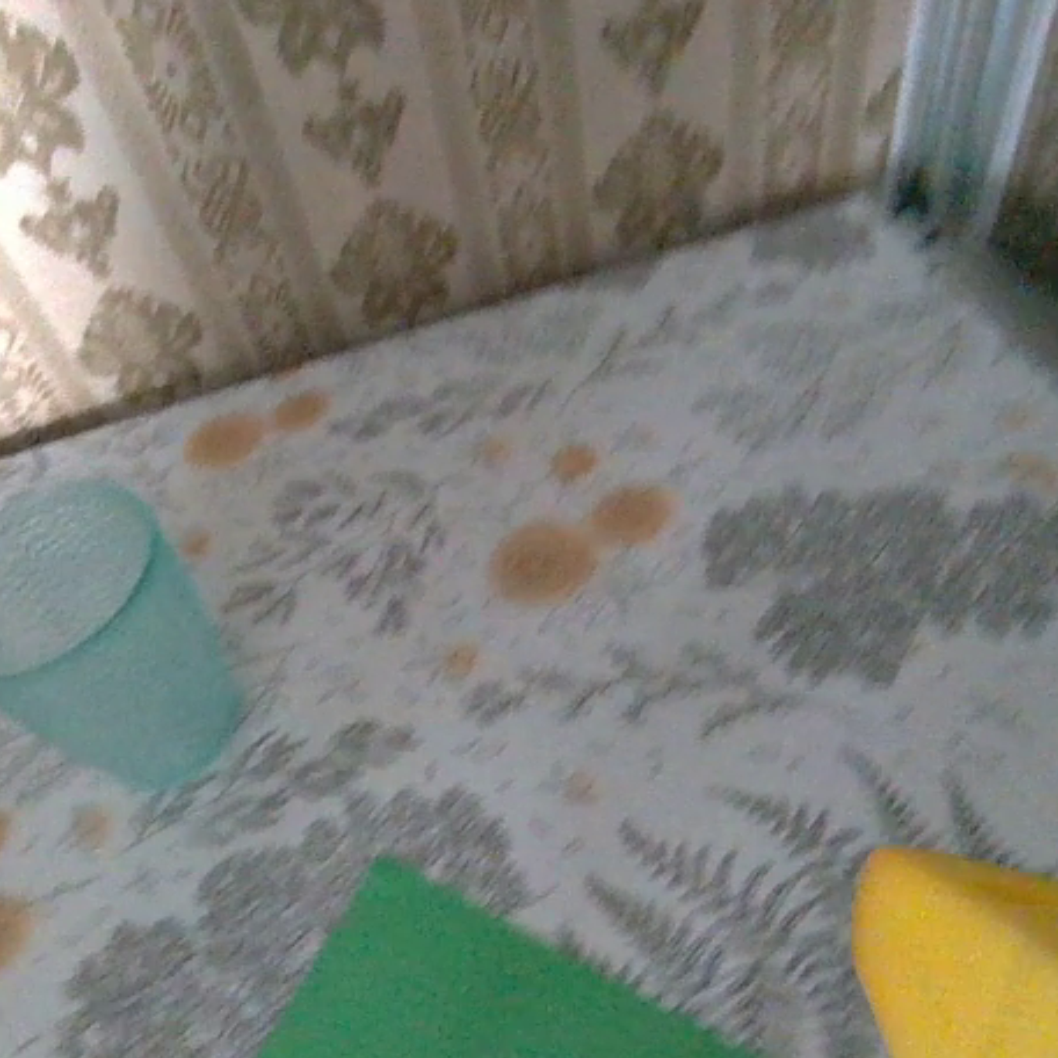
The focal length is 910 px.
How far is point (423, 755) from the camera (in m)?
0.32
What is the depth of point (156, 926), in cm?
29.9
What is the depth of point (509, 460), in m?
0.40
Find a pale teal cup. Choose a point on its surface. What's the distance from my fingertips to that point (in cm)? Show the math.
Where the fingertips would meet: pixel (405, 901), depth ~ 9.3 cm
Pale teal cup: pixel (75, 627), depth ~ 27.6 cm
Forward = object depth - fingertip depth = 27.6 - 9.3 = 18.3 cm
Right of the fingertips ~ -9.9 cm
Down from the fingertips ~ -1.4 cm
Distance = sqrt(forward**2 + right**2 + down**2) = sqrt(18.3**2 + (-9.9)**2 + (-1.4)**2) = 20.9 cm
